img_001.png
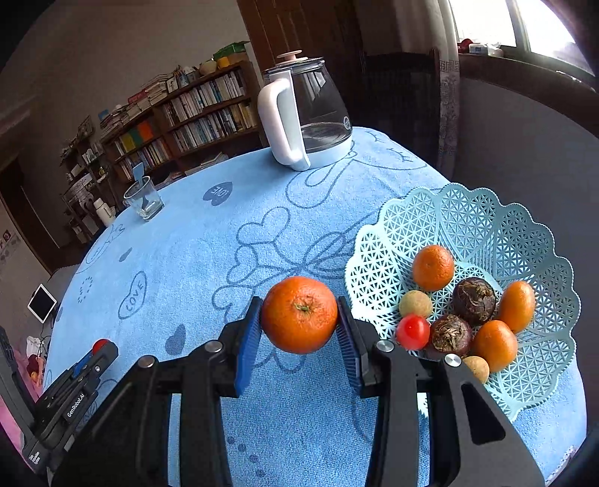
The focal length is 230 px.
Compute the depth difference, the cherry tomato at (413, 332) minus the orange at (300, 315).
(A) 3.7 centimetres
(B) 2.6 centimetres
A
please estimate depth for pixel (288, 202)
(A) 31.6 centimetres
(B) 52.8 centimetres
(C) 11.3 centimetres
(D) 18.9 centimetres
A
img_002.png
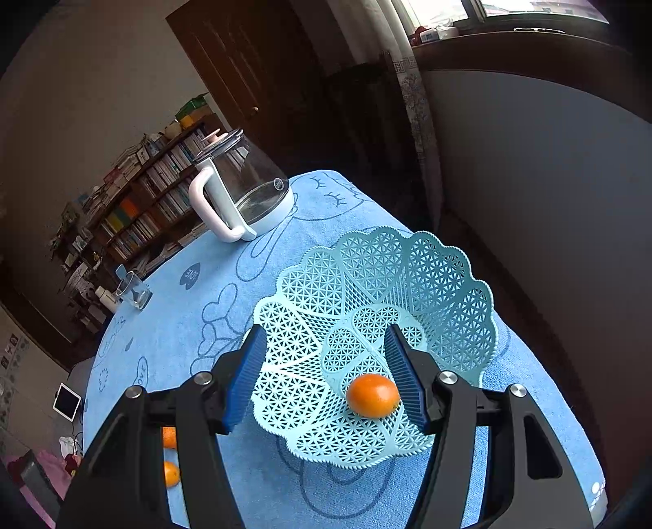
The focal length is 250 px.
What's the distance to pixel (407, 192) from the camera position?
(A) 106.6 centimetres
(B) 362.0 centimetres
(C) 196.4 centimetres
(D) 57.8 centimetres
A
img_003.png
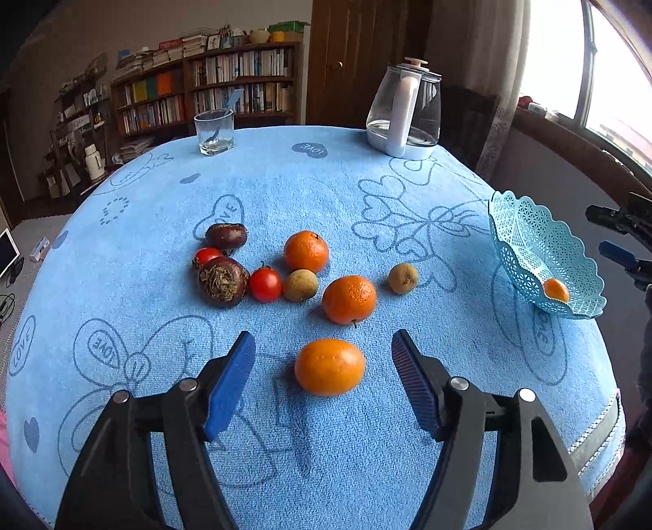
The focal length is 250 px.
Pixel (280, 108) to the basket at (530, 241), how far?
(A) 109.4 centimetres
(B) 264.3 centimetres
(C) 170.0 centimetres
C
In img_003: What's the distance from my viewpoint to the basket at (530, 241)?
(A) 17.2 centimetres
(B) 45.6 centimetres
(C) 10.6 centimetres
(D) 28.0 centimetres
D
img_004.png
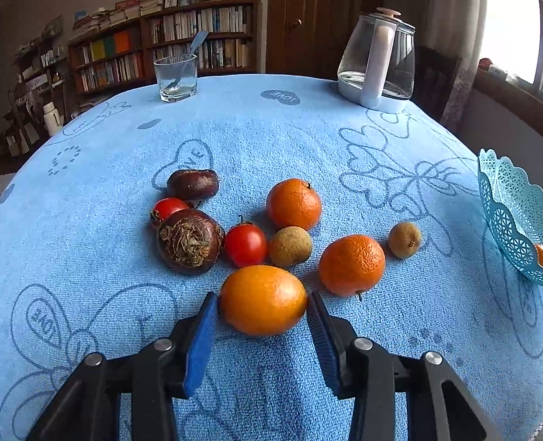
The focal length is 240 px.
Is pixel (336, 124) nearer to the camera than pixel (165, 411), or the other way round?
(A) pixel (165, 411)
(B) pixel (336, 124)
A
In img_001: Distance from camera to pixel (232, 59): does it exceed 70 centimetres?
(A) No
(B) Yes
B
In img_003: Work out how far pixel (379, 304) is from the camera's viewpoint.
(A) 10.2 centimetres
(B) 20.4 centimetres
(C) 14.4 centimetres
B
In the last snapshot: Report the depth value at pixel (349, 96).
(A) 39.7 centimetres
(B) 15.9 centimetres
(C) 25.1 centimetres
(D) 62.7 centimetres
A
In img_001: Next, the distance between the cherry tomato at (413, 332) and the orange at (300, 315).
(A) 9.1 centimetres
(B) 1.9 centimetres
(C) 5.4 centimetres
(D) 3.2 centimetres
A
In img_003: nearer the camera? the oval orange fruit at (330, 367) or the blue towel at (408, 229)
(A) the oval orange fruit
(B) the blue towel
A
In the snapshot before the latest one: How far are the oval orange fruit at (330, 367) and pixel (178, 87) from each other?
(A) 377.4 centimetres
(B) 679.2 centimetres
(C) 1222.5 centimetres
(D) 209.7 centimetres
D
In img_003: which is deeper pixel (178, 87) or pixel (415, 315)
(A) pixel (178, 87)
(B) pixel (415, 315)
A
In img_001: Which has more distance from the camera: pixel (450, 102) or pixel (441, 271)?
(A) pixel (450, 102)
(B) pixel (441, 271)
A
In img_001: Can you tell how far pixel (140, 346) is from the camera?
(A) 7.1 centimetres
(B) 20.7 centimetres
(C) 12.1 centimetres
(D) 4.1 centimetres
B
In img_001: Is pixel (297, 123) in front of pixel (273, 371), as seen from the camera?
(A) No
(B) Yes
A
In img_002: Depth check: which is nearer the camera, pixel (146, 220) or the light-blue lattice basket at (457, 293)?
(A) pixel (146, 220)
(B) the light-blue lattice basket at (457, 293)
B
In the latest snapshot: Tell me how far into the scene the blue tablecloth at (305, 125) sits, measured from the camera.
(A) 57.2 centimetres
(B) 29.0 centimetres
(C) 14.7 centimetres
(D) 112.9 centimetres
B
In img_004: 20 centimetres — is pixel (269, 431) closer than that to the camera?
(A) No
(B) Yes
B
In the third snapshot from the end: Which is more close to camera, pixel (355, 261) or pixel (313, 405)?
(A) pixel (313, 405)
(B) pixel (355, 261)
A
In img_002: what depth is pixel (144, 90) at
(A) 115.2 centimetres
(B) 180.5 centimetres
A
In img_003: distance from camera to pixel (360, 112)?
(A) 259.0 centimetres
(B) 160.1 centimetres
B
